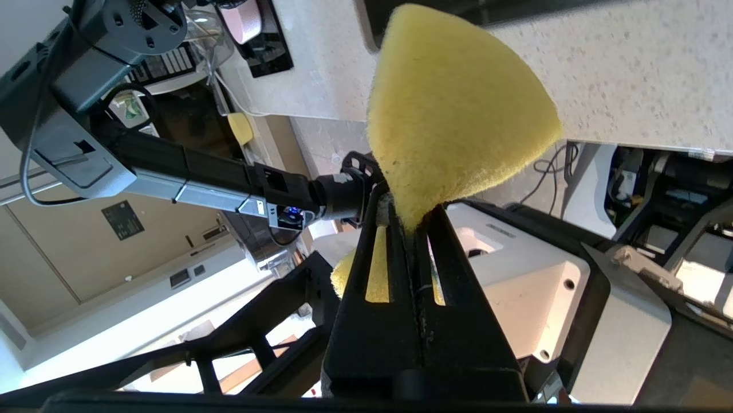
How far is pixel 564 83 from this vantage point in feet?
0.988

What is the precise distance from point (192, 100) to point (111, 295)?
2808mm

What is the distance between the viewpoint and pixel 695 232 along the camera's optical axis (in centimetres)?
79.6

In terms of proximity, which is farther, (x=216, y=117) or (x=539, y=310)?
(x=216, y=117)

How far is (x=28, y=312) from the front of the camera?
3014 mm

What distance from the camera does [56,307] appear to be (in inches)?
122.94

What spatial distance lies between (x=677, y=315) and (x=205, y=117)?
1494mm

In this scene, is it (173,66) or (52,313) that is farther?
(52,313)

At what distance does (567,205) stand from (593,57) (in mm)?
1001

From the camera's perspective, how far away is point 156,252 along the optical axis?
11.462ft

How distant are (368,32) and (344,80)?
0.366 ft

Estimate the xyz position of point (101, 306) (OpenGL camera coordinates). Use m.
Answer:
(-2.345, -0.874, -3.210)

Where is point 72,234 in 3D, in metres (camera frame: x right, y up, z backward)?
(-2.479, -0.232, -3.058)

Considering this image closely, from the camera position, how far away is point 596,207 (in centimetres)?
107.6

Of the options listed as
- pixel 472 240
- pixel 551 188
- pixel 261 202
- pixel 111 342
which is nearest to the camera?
pixel 472 240

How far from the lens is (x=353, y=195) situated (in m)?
0.699

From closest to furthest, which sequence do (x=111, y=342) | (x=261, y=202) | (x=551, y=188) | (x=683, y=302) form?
(x=683, y=302), (x=261, y=202), (x=551, y=188), (x=111, y=342)

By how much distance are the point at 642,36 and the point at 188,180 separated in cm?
48.8

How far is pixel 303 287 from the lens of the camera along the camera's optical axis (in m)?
0.364

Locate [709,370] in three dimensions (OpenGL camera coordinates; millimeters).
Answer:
(288, -138, -307)

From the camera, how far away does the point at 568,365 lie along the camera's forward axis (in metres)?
0.418

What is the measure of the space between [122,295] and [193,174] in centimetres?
353.5

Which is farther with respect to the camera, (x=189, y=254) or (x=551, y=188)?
(x=189, y=254)
